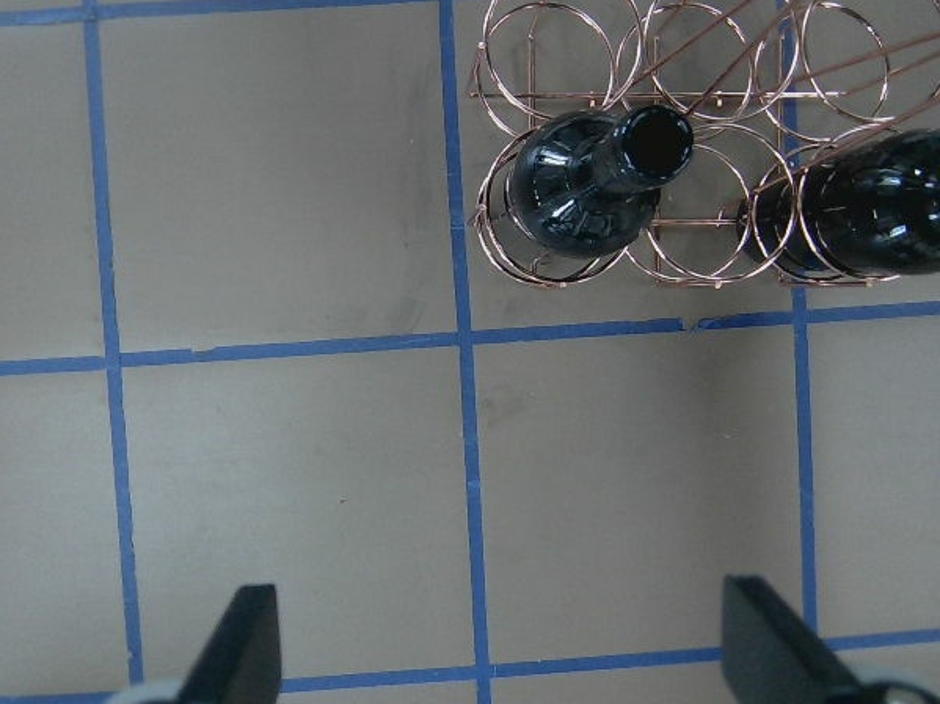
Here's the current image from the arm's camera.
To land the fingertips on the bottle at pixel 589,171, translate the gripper 0.05 m to the right, 0.11 m up and 0.17 m forward.
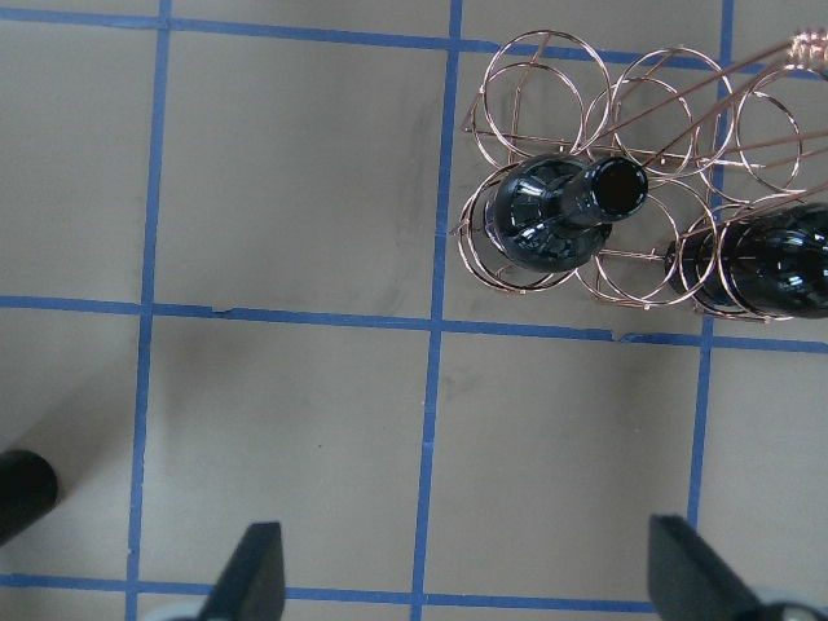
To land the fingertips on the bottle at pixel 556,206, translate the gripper 0.06 m to the right, 0.09 m up and 0.17 m forward.
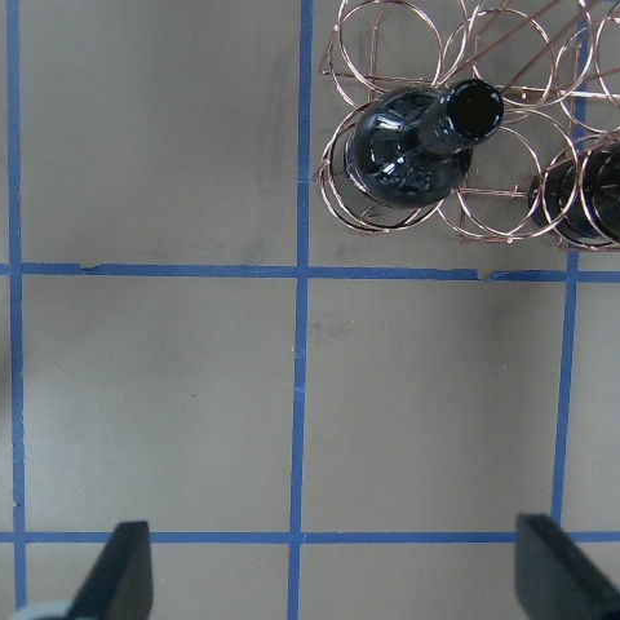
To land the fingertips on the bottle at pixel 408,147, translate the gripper 0.06 m to the right, 0.13 m up and 0.18 m forward.
